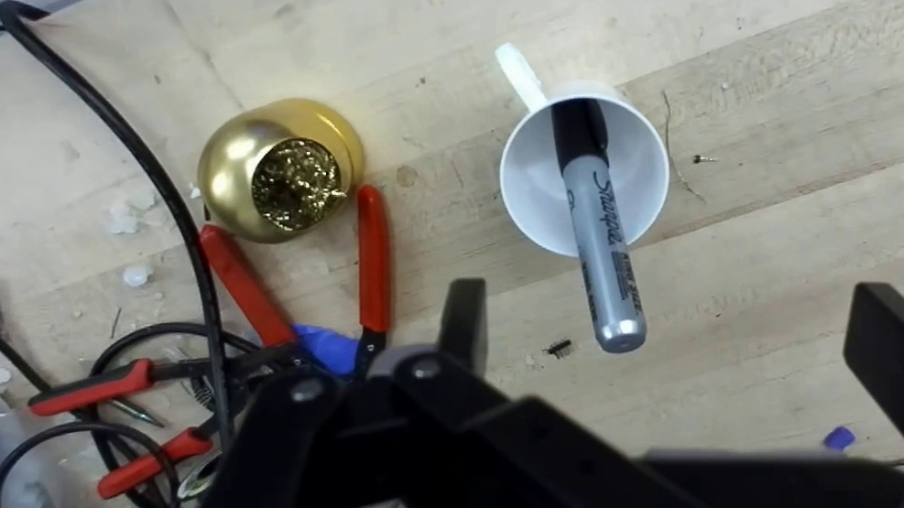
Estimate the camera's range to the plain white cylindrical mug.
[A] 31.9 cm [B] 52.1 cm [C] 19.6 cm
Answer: [A] 31.9 cm
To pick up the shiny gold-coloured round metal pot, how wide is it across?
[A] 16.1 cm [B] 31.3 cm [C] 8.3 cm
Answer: [C] 8.3 cm
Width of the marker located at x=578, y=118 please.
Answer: 2.0 cm
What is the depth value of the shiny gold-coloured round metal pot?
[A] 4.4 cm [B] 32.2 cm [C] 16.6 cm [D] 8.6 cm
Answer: [B] 32.2 cm
